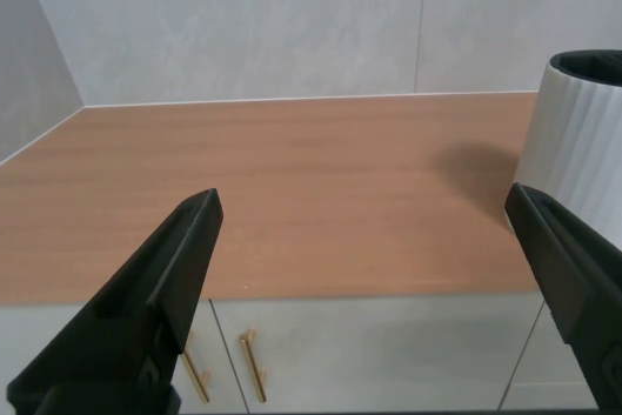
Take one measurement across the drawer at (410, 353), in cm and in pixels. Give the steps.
Physical size ≈ 39.8 cm
Edges: (232, 358), (521, 351)
Size in the image = sqrt((521 - 232)^2 + (358 - 351)^2) = 289 px
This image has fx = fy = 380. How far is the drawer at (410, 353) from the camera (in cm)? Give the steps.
Distance = focal length * physical size / size in the image = 380 * 39.8 / 289 = 52.3 cm
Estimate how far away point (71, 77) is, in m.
0.856
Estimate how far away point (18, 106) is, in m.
0.722
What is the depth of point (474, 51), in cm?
86.2
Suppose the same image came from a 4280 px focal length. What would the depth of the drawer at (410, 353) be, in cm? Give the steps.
Distance = focal length * physical size / size in the image = 4280 * 39.8 / 289 = 589.4 cm
